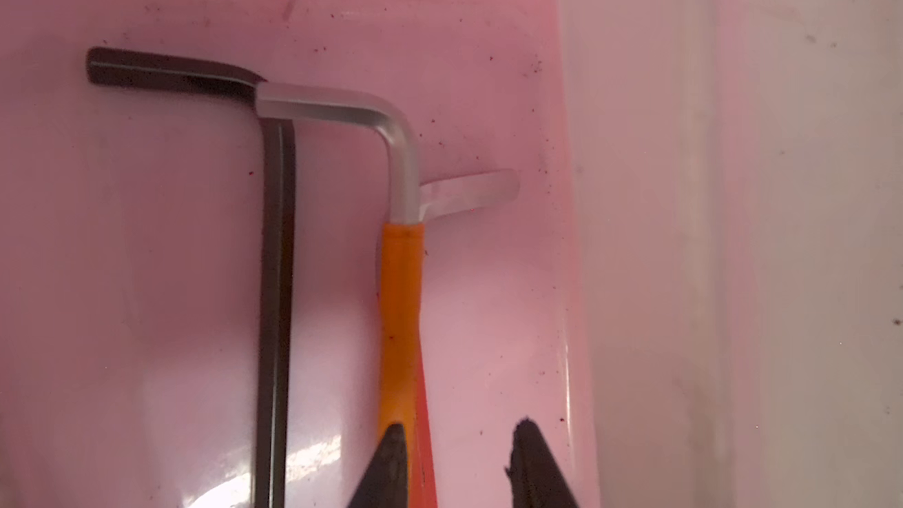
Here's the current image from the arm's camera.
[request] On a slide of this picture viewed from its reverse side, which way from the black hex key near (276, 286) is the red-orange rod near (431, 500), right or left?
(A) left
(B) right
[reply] A
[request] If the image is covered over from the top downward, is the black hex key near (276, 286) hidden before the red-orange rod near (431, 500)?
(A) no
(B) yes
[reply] B
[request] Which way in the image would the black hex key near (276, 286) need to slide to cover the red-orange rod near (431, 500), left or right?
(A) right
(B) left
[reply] A
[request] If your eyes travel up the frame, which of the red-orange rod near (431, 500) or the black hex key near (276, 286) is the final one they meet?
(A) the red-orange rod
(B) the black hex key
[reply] B
